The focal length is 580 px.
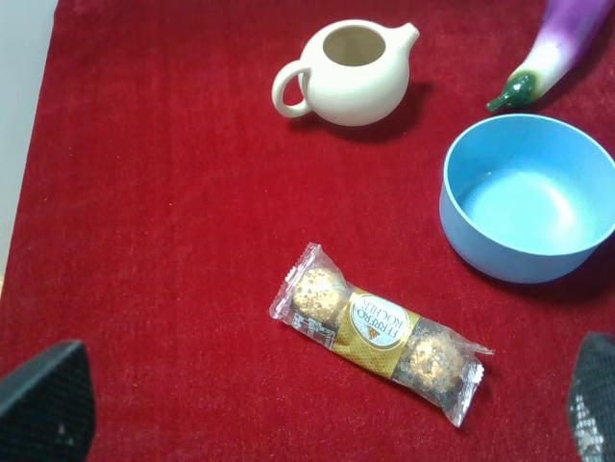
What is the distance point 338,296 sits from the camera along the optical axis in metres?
0.360

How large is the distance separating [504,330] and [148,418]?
0.230m

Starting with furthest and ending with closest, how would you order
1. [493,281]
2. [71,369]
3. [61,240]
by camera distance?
[61,240] → [493,281] → [71,369]

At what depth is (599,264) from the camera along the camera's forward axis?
404mm

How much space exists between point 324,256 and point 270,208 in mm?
75

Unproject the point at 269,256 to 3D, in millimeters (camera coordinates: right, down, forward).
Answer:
(-27, 20, 417)

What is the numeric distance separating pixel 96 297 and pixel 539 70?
378 millimetres

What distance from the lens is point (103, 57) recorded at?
1.769 feet

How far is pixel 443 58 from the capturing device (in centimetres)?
52.2

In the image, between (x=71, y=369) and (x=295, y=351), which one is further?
(x=295, y=351)

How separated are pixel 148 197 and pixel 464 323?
0.249m

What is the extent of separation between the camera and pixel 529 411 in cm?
35.2

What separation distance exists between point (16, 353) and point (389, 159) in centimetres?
29.9

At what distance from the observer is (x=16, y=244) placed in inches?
16.98

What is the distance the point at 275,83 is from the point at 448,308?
0.210 metres

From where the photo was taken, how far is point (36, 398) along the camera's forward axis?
3.74 inches

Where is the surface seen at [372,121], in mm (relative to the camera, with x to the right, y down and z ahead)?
(52, -84, 464)

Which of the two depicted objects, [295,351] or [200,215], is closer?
[295,351]

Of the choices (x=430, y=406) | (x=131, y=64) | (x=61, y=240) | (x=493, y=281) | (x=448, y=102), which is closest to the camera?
(x=430, y=406)

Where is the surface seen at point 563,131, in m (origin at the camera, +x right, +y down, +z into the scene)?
(0.175, -0.066, 0.402)

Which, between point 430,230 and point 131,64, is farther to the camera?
point 131,64

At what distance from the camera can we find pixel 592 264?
40.5cm

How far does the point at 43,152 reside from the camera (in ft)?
1.570
